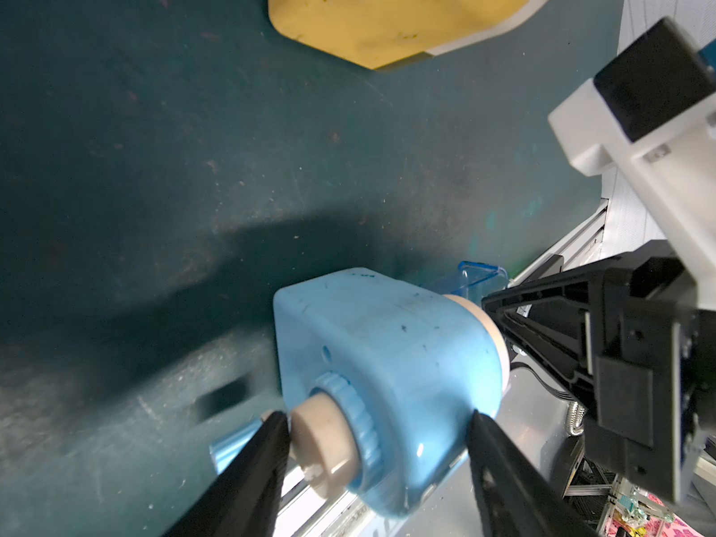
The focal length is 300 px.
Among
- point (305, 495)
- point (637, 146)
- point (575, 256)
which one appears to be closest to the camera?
point (637, 146)

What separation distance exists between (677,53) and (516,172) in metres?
0.14

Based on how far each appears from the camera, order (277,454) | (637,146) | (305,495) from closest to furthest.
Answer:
(277,454)
(637,146)
(305,495)

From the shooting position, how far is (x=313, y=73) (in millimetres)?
120

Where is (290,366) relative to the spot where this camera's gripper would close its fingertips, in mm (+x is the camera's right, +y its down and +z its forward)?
(-34, -11, 31)

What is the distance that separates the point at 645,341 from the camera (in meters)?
0.10

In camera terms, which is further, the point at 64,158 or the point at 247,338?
the point at 247,338

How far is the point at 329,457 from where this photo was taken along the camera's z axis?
81mm

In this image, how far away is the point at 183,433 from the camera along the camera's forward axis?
0.12 m

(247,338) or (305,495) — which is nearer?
(247,338)

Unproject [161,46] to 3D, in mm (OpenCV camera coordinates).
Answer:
(-57, -61, 92)

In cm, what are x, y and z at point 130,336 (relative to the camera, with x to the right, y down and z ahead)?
(-7.4, 2.1, 10.5)

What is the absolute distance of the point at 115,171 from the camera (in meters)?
0.09

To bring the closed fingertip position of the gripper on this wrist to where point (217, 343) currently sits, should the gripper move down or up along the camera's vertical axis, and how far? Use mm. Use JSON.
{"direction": "up", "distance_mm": 21}

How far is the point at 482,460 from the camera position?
79mm

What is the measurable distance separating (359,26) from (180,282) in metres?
0.10

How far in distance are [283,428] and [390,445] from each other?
32 millimetres

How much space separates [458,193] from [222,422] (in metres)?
0.17

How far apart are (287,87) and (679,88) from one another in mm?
144

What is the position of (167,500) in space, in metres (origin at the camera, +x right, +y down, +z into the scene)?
(-0.074, 0.085, 0.125)

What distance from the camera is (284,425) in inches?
3.59

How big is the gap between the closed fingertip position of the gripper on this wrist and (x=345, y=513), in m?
0.14

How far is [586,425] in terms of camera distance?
122mm

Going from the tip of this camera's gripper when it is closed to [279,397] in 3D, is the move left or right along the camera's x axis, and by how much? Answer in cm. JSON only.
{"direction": "left", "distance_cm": 4.4}

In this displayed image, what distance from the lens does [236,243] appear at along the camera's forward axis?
11.8 cm

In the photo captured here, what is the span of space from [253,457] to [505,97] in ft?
0.78

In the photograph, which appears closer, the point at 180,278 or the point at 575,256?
the point at 180,278
